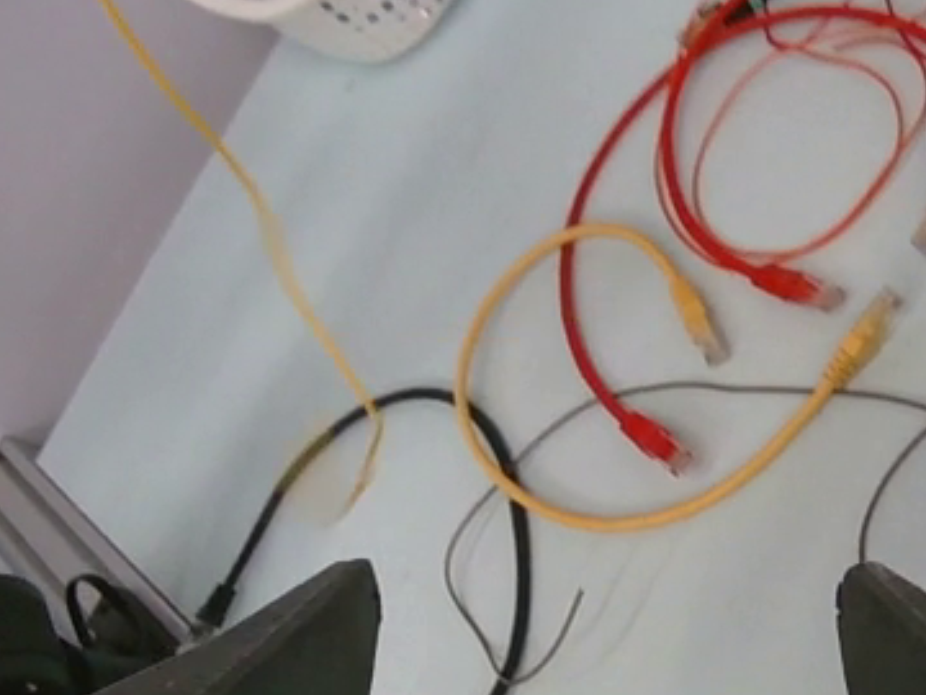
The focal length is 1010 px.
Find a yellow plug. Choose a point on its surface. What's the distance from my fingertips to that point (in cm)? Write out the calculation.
Where the fingertips would meet: pixel (605, 581), depth ≈ 14.9 cm
Yellow plug: pixel (868, 333), depth ≈ 39.2 cm
Forward = object depth - fingertip depth = 39.2 - 14.9 = 24.3 cm
Right of the fingertips ≈ 10.1 cm
Down from the fingertips ≈ -6.9 cm
Straight-line distance = √(forward² + right² + down²) = √(24.3² + 10.1² + (-6.9)²) = 27.2 cm
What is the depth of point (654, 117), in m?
0.502
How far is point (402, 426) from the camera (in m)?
0.524
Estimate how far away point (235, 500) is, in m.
0.576
